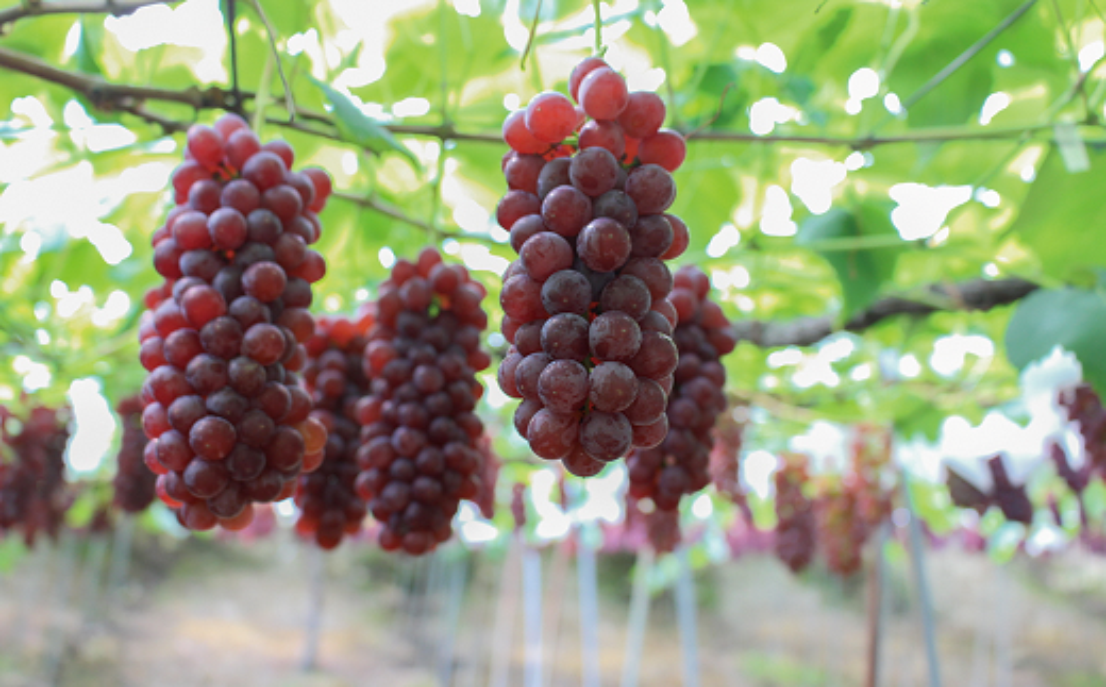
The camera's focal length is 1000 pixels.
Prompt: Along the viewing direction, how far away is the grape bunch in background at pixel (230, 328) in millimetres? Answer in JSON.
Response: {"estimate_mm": 532}

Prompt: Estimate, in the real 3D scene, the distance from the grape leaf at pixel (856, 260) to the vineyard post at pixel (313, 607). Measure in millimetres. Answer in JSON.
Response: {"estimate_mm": 3723}

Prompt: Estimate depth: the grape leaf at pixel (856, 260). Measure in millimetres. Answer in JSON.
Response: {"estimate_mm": 864}

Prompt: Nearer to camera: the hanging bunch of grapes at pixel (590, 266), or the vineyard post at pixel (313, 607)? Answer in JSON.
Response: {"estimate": "hanging bunch of grapes"}

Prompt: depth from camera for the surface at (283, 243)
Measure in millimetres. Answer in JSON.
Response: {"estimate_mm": 556}

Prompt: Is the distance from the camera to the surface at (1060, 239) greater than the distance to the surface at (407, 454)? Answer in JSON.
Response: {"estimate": true}

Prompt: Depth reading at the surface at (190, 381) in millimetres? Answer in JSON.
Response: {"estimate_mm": 531}

